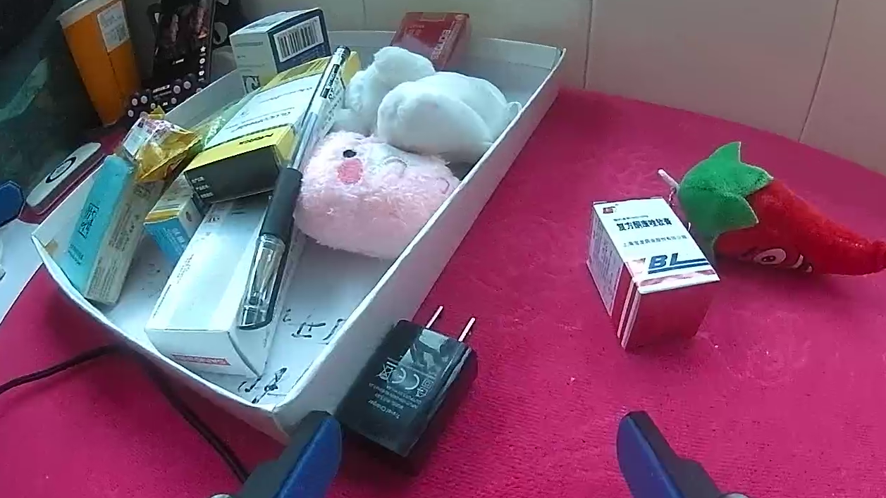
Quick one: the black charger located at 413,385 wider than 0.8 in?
Yes.
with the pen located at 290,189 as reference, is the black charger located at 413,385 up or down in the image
Down.
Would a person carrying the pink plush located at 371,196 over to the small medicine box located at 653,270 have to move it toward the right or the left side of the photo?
Right.
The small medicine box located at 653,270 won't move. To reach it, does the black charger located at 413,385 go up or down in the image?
Up.
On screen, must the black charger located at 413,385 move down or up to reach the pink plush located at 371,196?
Up.
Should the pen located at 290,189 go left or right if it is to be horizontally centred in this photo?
Right.
